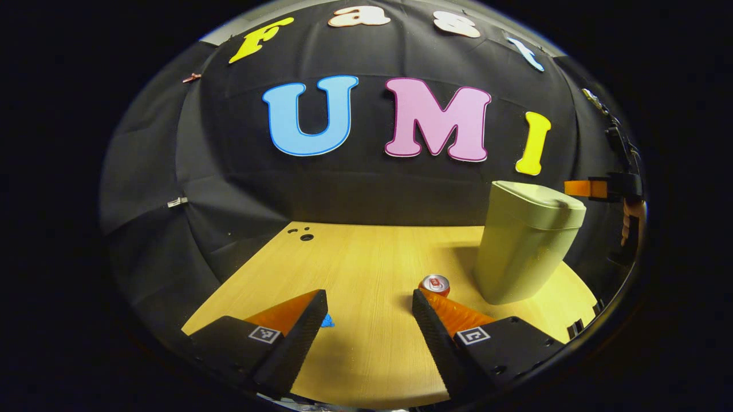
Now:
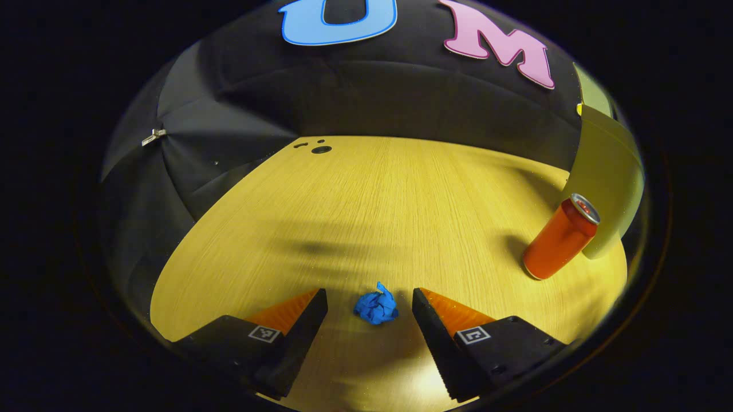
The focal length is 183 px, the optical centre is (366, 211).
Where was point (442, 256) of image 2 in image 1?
[361, 304]
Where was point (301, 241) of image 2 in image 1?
[293, 295]
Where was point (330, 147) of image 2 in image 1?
[312, 236]
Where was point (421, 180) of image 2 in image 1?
[364, 261]
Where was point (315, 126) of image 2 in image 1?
[301, 212]
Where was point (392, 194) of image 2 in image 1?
[343, 271]
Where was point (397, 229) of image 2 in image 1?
[341, 291]
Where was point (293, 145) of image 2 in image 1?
[287, 230]
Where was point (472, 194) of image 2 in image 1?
[396, 268]
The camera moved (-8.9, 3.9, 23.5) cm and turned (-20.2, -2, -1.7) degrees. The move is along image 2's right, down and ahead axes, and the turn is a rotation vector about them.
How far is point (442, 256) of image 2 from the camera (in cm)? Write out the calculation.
Match in image 1: (361, 304)
Lens distortion: too large to triangulate
Depth by eye: about 19.5 cm
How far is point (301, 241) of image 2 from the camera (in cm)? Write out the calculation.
Match in image 1: (293, 295)
Lens distortion: too large to triangulate
Depth by eye: about 21.3 cm
